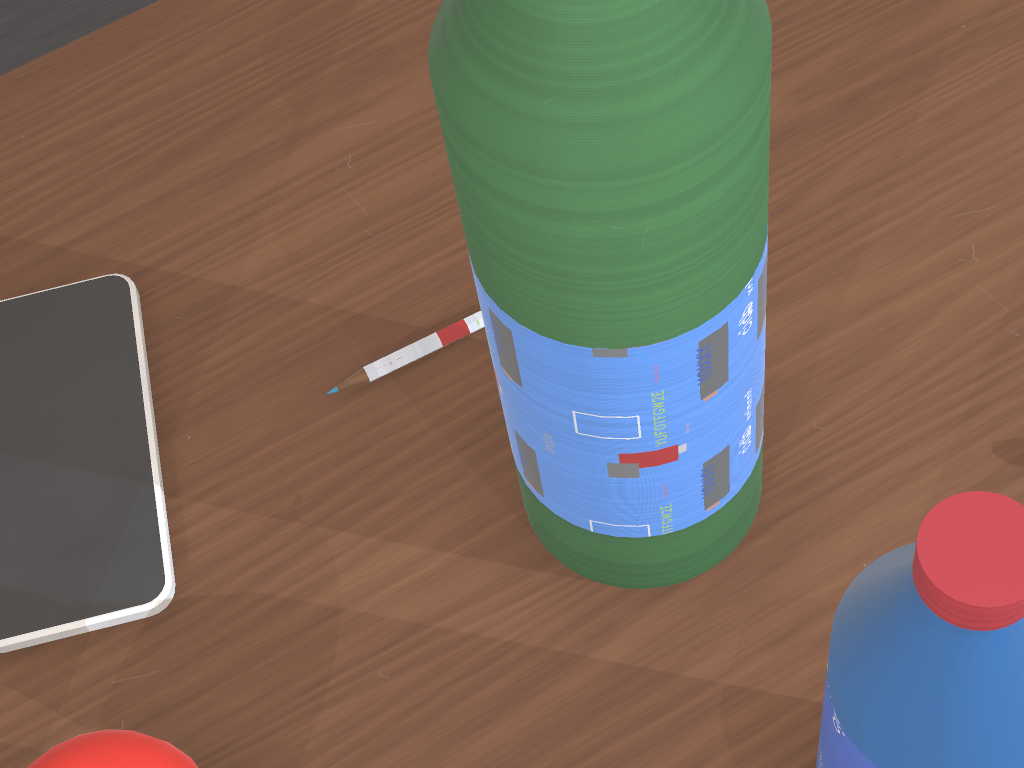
**Question:** What's the depth of the surface at <690, 521> in this frame in cm? A rough figure will do.
**Answer:** roughly 58 cm

**Question:** Along the viewing direction, how far away is the surface at <537, 323> in cm? A rough figure will do.
**Answer:** roughly 49 cm

**Question:** Say whether the surface at <663, 469> is located less than 30 cm from the camera that shot this. (Y/N)
**Answer:** N

**Question:** Which one is closer up, the surface at <741, 94> or the surface at <280, 381>?
**Answer:** the surface at <741, 94>

**Question:** Looking at this photo, what's the depth of the surface at <440, 145> in cm? A rough figure will do.
**Answer:** roughly 74 cm

